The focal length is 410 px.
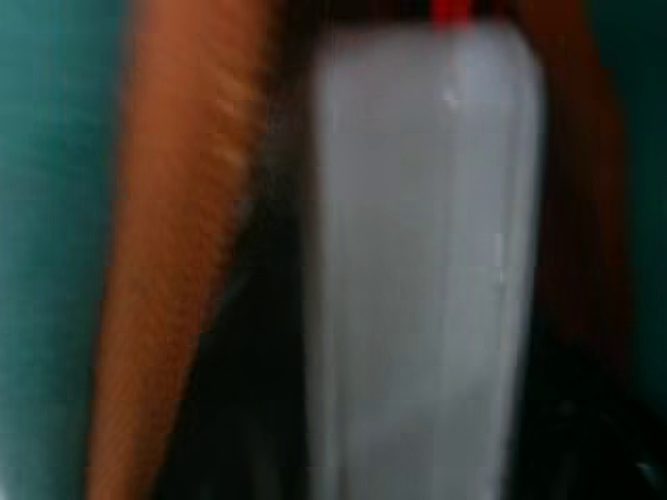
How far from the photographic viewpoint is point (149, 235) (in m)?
0.046

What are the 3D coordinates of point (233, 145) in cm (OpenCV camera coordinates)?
(-1.3, -1.4, 5.4)

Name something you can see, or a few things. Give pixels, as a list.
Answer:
- white box [426, 260]

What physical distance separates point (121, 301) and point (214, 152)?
2.2 cm

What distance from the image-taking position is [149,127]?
44mm

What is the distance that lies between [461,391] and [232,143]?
0.047 meters

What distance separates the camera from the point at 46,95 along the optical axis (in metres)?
0.047

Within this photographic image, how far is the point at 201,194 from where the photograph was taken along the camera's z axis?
4.9 cm

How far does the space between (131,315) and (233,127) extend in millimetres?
27

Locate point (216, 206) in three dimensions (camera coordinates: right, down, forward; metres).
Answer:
(-0.015, -0.006, 0.054)

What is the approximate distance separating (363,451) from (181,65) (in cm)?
5.5

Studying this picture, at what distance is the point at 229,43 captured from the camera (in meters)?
0.045

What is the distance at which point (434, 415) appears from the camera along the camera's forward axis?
0.059m

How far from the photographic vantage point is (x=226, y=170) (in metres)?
0.054

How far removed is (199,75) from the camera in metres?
0.044
